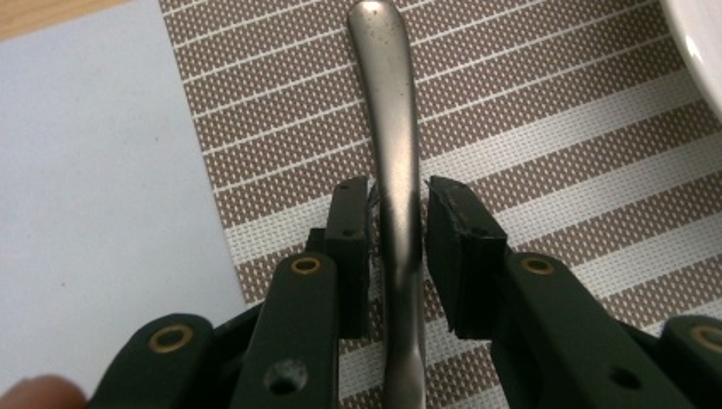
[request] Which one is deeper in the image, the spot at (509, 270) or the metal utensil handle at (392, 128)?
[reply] metal utensil handle at (392, 128)
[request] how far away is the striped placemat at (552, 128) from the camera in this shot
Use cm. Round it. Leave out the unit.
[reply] 12
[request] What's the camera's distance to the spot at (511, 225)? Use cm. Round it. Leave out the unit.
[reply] 11
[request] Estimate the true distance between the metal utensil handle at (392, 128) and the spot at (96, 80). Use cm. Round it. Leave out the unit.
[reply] 10
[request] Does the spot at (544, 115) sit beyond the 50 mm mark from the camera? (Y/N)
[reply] Y
